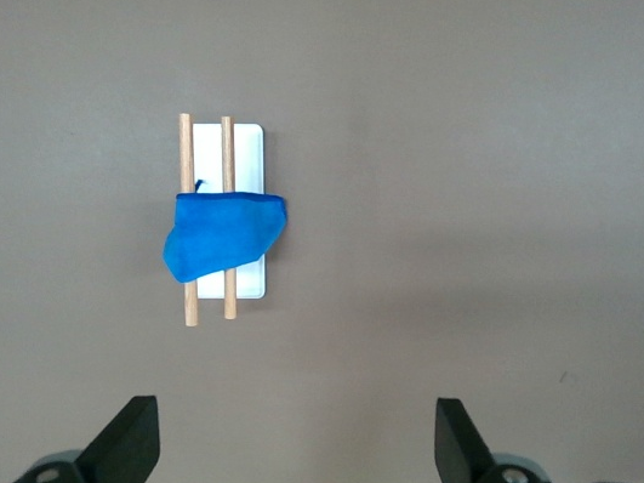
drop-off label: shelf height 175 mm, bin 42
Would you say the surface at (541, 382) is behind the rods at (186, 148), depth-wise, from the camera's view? Yes.
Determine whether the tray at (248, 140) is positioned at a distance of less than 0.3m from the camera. No.
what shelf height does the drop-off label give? The label gives a shelf height of 175 mm.
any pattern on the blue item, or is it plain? It looks plain, with no printed pattern.
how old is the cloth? Can't tell from a photo.
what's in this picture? A blue piece of fabric lies across two wooden rods and a white rectangular object on a grey-brown surface, with dark gripper parts at the bottom edge.
